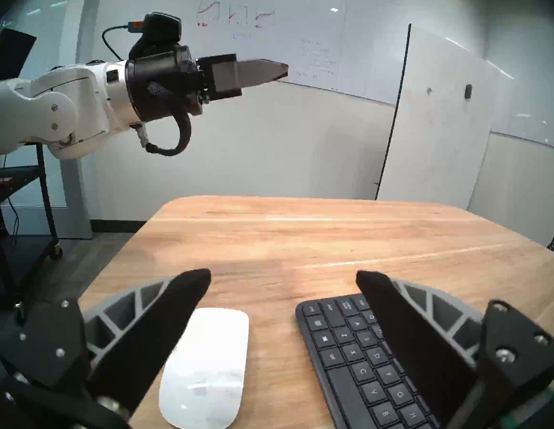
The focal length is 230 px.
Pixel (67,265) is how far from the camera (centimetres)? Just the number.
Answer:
127.6
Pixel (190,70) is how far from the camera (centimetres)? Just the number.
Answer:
21.8
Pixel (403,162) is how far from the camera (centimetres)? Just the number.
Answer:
182.5
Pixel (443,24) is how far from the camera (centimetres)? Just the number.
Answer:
169.2
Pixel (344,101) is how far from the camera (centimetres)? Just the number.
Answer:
179.5
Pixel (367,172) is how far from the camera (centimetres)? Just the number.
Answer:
208.4
